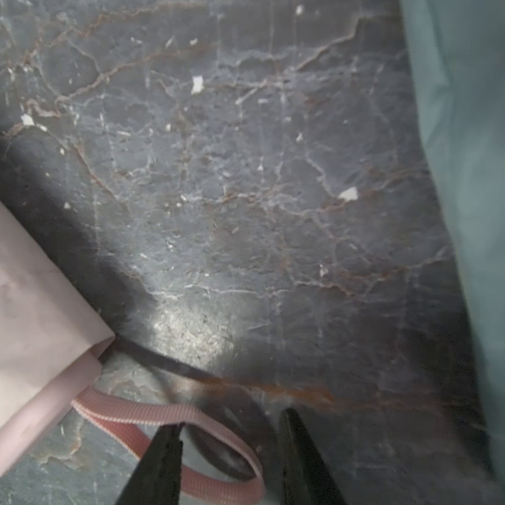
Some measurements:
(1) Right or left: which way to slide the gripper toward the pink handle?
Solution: Left
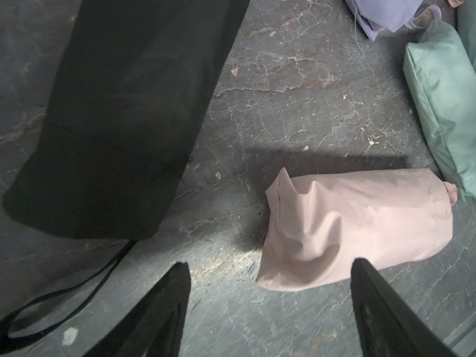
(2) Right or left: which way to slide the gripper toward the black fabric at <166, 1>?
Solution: Left
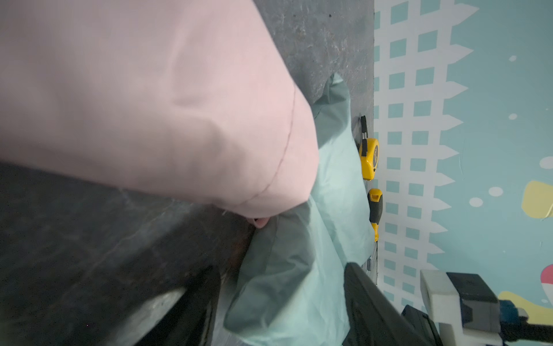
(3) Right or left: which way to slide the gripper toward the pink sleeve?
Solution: Left
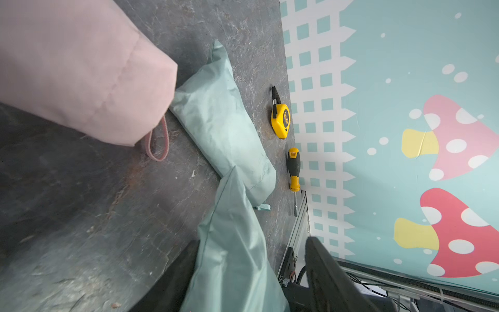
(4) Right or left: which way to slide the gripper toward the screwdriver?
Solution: Right
